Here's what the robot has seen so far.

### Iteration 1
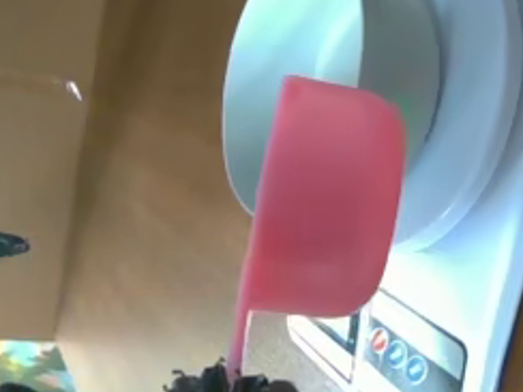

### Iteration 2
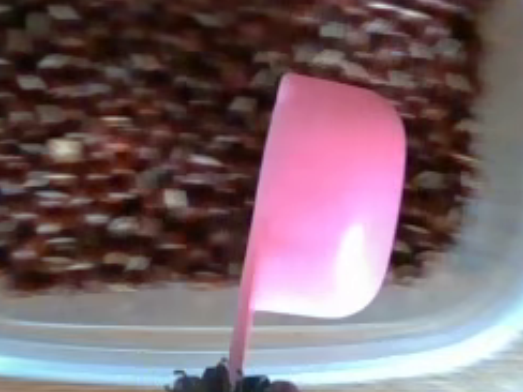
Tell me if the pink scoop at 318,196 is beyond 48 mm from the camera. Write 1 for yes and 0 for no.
1
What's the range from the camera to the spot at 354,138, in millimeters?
116 mm
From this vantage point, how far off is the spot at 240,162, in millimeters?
176 mm
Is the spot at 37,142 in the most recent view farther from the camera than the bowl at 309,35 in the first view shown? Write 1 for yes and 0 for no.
0
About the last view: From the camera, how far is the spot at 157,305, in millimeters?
172 mm
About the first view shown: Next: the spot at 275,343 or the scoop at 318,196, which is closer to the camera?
the scoop at 318,196
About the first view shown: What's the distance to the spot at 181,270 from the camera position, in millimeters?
619 mm
